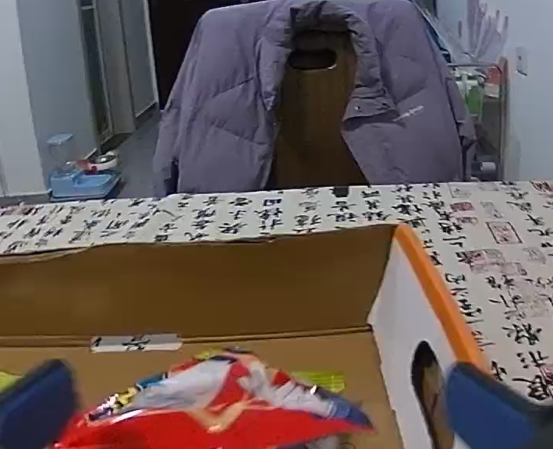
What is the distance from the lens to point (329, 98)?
1109 millimetres

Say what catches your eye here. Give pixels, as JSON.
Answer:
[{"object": "red snack bag", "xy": [205, 420]}]

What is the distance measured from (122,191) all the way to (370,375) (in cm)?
276.7

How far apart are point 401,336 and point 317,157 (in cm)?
85.7

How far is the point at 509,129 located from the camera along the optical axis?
1856 mm

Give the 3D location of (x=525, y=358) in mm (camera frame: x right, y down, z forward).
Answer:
(144, 77, 308)

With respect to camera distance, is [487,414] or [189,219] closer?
[487,414]

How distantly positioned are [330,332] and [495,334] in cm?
10.3

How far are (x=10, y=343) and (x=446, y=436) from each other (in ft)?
0.91

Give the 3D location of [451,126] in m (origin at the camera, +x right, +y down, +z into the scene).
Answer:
(0.342, -0.190, 1.085)

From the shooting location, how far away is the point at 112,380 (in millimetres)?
317

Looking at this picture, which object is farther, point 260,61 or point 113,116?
point 113,116

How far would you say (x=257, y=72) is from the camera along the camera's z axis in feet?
3.52

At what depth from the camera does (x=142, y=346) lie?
0.34 m

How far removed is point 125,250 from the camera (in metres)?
0.33

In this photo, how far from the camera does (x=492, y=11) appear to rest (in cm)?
190.7

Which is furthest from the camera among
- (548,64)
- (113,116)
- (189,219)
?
(113,116)

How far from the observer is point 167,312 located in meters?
0.34
